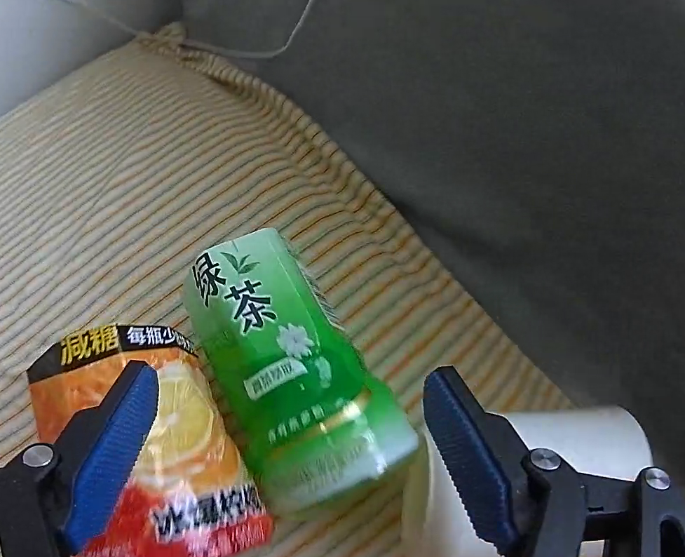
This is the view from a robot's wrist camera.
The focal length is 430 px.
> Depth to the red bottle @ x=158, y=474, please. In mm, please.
About 119 millimetres from the camera.
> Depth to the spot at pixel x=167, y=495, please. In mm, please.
About 117 millimetres from the camera.
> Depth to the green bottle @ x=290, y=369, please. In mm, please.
About 150 millimetres from the camera.
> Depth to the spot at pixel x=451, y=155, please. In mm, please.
About 226 millimetres from the camera.
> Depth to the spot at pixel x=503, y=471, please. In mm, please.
About 72 millimetres from the camera.
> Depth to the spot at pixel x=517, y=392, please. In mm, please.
About 225 millimetres from the camera.
